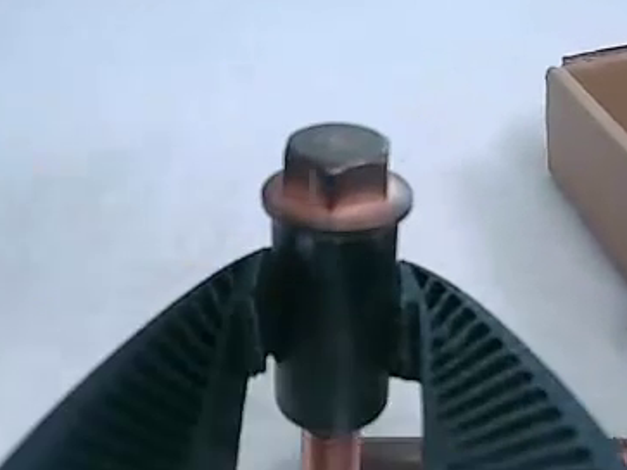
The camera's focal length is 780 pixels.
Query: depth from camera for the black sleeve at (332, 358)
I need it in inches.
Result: 4.9 inches
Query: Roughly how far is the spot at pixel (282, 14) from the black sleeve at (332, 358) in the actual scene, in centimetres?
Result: 32.2 centimetres
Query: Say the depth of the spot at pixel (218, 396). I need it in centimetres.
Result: 10.2 centimetres
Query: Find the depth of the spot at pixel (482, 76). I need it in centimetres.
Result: 33.2 centimetres
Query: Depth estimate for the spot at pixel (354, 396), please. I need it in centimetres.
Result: 12.9 centimetres
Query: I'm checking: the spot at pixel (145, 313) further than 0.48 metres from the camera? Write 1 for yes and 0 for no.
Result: 0
